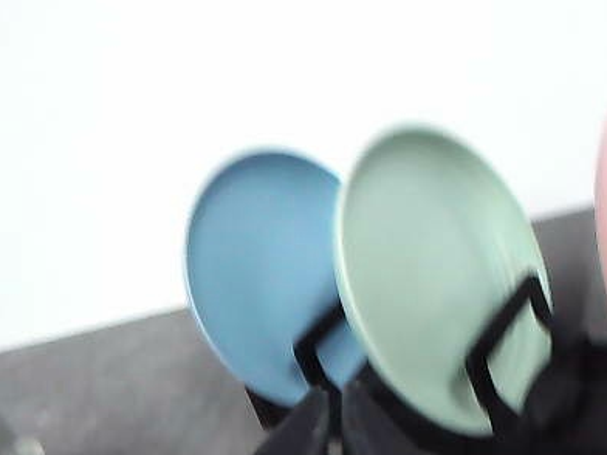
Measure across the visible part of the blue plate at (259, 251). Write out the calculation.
True span ≈ 18.9 cm
Edge pixels: (259, 393), (263, 152)
Span in the image = √((263 - 259)² + (393 - 152)²) = 241 px
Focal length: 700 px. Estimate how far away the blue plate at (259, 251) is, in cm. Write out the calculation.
Depth = focal length × true span / span in the image = 700 × 18.9 / 241 = 54.9 cm
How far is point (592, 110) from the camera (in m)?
0.694
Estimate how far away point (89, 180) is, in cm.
84.9
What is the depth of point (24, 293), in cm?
94.4
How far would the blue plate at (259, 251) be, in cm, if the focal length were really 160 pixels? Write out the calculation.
Depth = focal length × true span / span in the image = 160 × 18.9 / 241 = 12.5 cm
